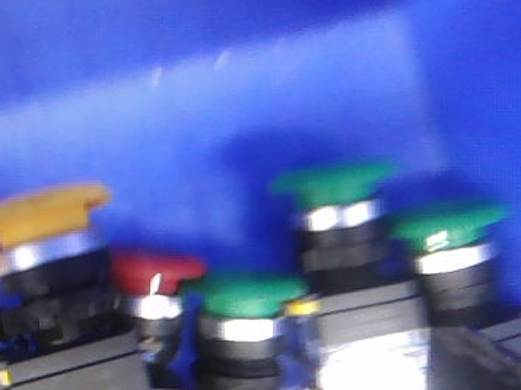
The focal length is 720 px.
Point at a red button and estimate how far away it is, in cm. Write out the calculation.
Position in the image: (142, 273)
Endpoints: (113, 272), (196, 277)
Apparent span = √((196 - 113)² + (277 - 272)²) = 83 px
Real span ≈ 2.4 cm
Depth = focal length × real span / apparent span = 720 × 2.4 / 83 = 20.8 cm
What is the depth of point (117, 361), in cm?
17.9
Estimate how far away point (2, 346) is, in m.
0.198
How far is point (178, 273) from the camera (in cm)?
19.8
